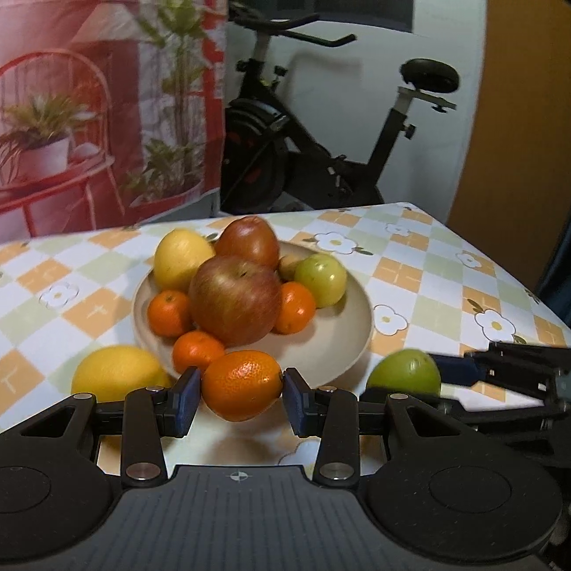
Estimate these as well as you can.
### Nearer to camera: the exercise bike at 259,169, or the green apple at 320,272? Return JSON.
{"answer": "green apple"}

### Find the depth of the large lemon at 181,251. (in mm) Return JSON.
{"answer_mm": 268}

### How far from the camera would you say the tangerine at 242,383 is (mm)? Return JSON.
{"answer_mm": 141}

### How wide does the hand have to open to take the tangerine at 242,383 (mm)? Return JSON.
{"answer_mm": 38}

